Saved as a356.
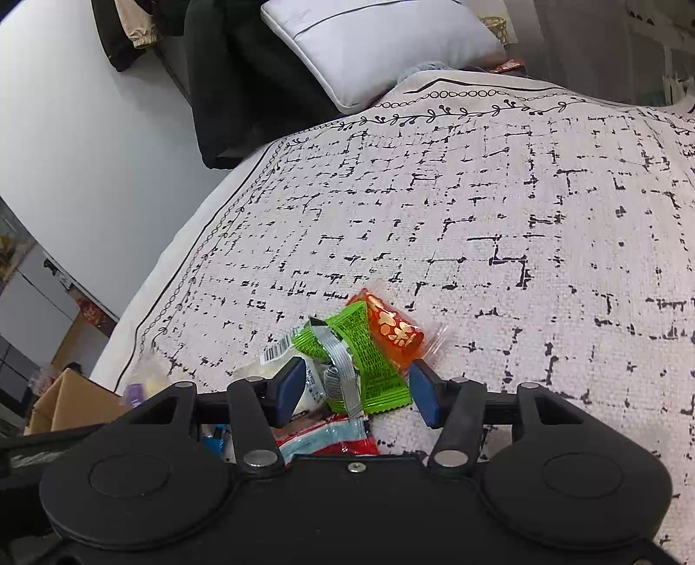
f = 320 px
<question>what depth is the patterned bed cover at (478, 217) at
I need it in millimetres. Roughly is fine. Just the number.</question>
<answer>206</answer>
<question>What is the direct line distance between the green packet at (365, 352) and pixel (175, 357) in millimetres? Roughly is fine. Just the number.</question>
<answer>218</answer>
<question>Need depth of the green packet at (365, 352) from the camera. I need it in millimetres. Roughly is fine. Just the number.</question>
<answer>149</answer>
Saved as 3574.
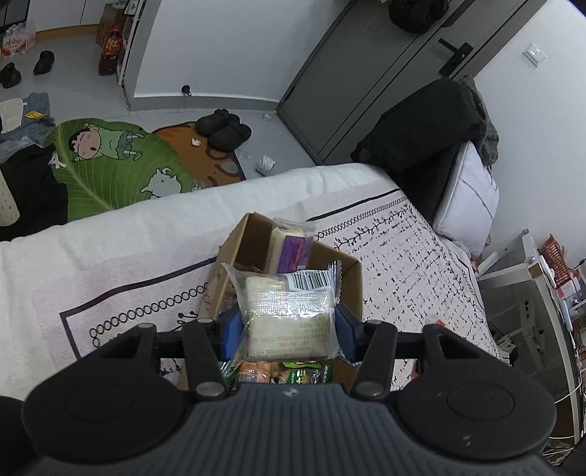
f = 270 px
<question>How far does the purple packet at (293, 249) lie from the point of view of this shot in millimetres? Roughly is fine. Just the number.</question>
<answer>269</answer>
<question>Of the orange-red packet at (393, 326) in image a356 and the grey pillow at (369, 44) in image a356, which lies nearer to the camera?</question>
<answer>orange-red packet</answer>
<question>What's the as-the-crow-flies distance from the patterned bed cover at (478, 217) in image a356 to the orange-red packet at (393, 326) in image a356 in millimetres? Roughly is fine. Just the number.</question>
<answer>104</answer>
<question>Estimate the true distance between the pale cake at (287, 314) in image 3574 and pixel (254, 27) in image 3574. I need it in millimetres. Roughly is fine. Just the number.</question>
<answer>1309</answer>
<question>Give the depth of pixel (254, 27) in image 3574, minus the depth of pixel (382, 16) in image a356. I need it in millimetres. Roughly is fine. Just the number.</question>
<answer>567</answer>
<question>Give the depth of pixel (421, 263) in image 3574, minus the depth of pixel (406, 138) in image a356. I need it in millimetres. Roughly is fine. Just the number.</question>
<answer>241</answer>
